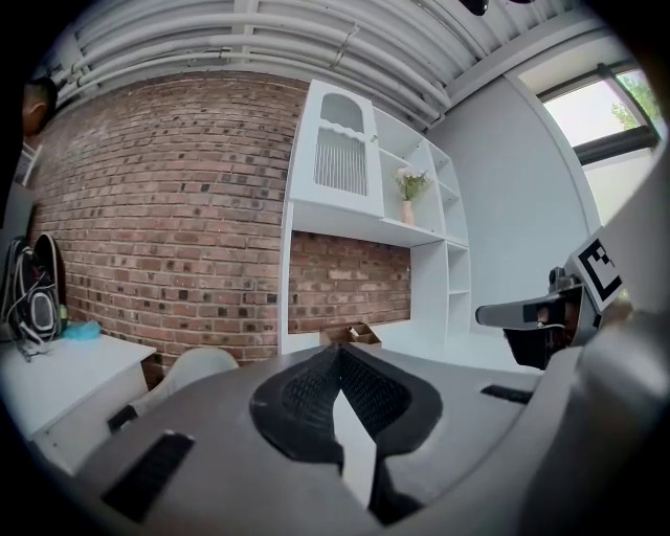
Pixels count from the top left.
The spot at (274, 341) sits 624 mm from the camera.
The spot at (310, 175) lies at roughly 406 mm from the camera.
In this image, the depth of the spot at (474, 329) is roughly 942 mm.
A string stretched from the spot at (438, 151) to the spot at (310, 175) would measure 968 mm.
